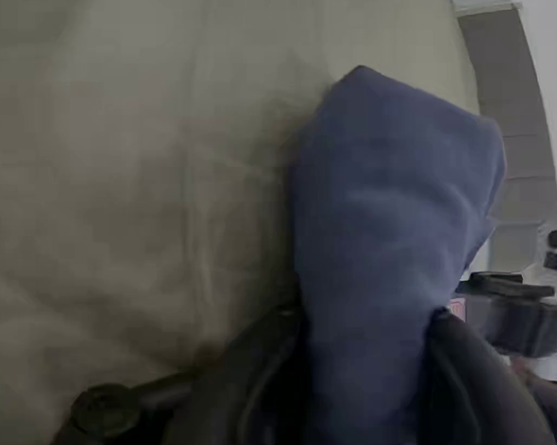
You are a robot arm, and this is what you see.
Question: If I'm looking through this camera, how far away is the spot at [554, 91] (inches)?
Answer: 53

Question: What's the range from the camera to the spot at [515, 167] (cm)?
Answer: 81

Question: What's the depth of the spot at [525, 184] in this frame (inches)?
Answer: 31

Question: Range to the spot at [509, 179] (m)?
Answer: 0.83

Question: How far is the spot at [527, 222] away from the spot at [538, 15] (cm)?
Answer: 107

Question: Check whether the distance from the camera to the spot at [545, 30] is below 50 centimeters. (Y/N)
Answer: N

